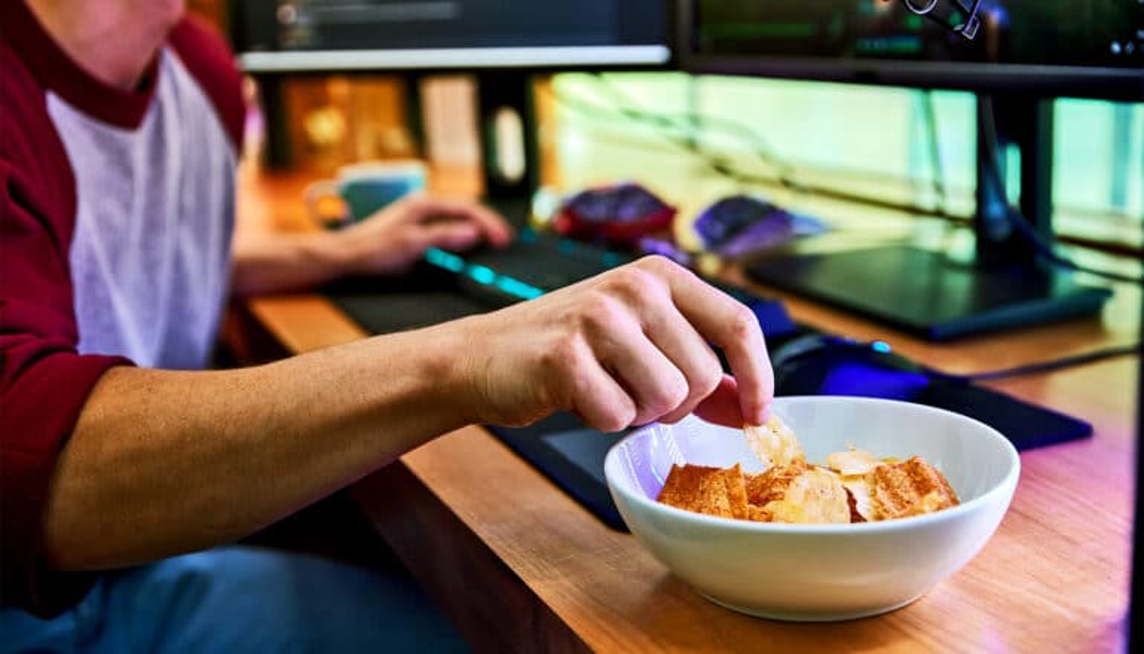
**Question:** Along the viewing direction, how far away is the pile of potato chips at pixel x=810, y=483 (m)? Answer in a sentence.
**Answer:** The camera is separated from the pile of potato chips at pixel x=810, y=483 by 0.928 m.

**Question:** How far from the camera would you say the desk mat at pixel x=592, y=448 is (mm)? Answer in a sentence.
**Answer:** The camera is separated from the desk mat at pixel x=592, y=448 by 1101 mm.

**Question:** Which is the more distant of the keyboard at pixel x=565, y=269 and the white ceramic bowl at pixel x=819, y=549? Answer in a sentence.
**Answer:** Of the keyboard at pixel x=565, y=269 and the white ceramic bowl at pixel x=819, y=549, the more remote from the camera is the keyboard.

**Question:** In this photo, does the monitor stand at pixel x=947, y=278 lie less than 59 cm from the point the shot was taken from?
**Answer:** no

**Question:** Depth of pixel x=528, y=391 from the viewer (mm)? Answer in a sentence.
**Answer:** Along the camera's viewing axis, pixel x=528, y=391 is 983 mm out.

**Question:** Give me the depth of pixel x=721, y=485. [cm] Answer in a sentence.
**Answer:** The range from the camera to pixel x=721, y=485 is 94.8 cm.

